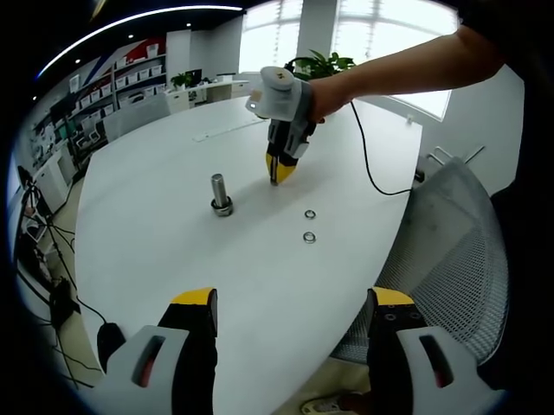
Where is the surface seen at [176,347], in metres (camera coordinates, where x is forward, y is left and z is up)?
(0.049, 0.045, -0.055)

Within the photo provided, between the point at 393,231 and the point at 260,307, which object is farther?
the point at 393,231

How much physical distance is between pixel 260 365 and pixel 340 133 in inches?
28.11

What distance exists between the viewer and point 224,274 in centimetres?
21.2

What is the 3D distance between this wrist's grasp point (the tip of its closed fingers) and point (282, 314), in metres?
0.089

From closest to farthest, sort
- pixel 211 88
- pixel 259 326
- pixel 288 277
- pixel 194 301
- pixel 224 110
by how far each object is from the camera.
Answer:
pixel 194 301
pixel 259 326
pixel 288 277
pixel 224 110
pixel 211 88

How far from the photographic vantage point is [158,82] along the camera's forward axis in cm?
258.7

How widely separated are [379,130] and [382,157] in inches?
14.96

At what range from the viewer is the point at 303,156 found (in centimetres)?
45.1

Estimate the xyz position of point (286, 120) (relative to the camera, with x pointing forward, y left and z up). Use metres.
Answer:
(0.230, -0.001, 0.126)

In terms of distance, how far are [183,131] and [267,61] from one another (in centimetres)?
342.1

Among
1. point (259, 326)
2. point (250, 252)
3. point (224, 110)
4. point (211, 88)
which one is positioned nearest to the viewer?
point (259, 326)

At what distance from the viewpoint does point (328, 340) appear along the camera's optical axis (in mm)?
163

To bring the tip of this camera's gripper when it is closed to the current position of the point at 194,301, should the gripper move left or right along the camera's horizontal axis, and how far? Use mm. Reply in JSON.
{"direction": "left", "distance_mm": 57}

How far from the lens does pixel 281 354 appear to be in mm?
149

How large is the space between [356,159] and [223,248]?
42.1 cm

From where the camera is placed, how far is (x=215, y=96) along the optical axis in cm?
263.4

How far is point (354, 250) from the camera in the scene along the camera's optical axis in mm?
255

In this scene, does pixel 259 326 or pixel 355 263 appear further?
pixel 355 263

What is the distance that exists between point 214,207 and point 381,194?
0.339 metres

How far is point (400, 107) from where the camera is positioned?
6.081ft

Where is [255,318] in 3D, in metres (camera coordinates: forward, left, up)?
(0.177, 0.034, -0.118)

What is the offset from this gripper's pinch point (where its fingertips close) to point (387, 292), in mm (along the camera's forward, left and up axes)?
(-20, -60, 8)

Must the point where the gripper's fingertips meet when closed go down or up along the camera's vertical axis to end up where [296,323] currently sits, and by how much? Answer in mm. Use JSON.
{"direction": "down", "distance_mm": 66}

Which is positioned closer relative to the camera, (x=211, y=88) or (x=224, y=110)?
(x=224, y=110)

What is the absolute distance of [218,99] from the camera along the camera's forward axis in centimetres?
266.7

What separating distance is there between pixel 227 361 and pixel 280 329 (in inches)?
2.78
